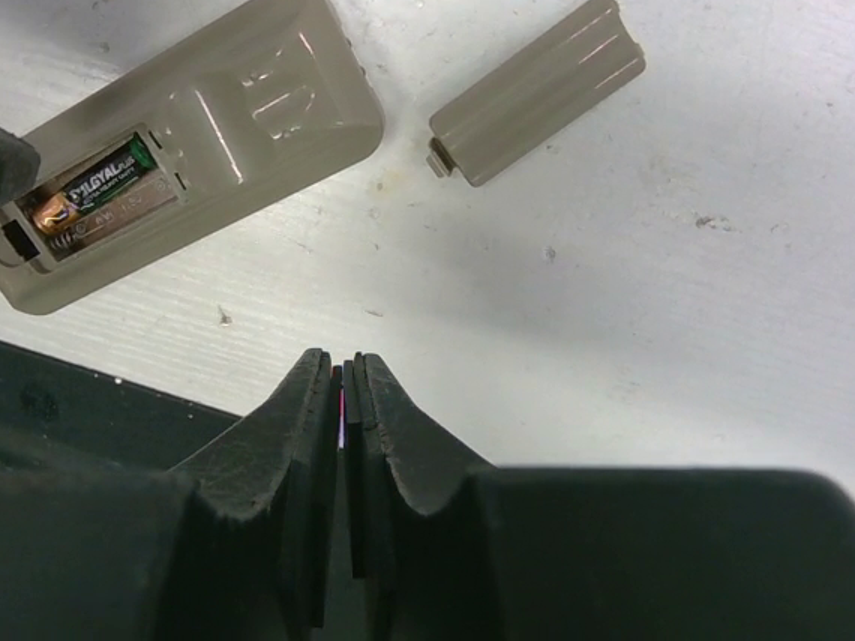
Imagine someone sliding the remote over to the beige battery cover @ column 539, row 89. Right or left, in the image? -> right
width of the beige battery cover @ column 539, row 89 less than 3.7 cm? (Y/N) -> Y
